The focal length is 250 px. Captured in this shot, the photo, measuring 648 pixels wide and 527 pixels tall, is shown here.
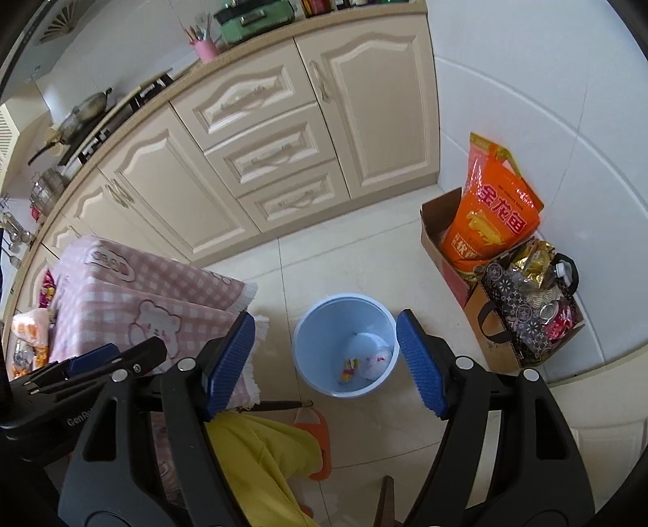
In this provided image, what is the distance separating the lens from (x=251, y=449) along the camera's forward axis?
0.264m

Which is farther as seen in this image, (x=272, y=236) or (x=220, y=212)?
(x=272, y=236)

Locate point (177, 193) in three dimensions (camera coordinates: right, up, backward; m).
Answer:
(-0.548, 0.205, -0.790)

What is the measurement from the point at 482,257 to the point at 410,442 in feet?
1.886

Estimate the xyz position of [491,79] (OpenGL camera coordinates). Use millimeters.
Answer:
(398, 409, -397)

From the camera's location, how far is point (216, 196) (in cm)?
84.5

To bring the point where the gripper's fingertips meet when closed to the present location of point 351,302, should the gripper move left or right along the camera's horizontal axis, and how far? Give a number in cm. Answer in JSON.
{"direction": "right", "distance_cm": 6.0}

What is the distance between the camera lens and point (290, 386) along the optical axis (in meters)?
0.734

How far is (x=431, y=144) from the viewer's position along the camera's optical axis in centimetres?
84.5

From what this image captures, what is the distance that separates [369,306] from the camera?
580mm

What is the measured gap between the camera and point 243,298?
0.475 metres

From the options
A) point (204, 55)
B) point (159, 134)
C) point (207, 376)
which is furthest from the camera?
point (204, 55)

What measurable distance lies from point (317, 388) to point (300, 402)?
23.3 centimetres

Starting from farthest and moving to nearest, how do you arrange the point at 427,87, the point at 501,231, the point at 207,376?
the point at 427,87, the point at 501,231, the point at 207,376

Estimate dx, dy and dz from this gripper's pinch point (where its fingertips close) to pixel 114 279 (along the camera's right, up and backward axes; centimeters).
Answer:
(-26.2, -0.1, -9.5)

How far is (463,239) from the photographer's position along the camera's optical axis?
0.646 meters

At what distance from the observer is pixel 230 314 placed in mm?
337

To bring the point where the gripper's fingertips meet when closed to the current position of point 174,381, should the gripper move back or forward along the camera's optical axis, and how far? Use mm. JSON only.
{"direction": "back", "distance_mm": 68}

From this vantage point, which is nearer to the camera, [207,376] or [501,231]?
[207,376]

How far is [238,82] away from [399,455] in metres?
1.151

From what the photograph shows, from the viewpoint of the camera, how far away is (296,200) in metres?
0.950

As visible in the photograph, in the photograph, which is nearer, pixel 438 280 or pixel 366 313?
pixel 366 313

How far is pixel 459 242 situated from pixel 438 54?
0.587 meters

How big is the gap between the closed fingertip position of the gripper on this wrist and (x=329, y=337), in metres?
0.601

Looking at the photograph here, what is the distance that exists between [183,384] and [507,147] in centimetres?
71.8

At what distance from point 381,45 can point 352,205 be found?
25.43 inches

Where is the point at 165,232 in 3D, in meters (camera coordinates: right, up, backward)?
(-0.688, 0.071, -0.913)
